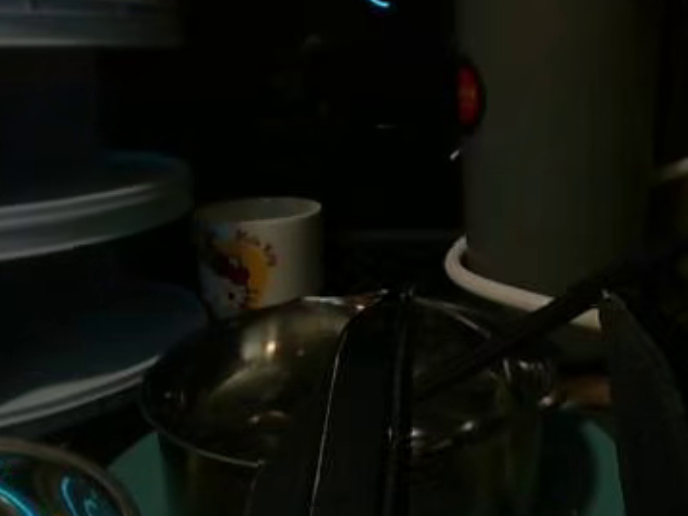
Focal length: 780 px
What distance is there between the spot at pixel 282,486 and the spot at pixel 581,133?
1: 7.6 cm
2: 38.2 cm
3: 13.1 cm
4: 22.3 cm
2
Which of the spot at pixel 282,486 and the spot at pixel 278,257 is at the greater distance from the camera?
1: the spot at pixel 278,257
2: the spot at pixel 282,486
1
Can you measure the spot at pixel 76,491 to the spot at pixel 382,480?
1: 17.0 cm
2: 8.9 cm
1
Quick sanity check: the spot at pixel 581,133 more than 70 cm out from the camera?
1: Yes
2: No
2
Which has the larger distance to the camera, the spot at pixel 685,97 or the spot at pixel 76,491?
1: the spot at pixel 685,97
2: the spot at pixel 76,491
1
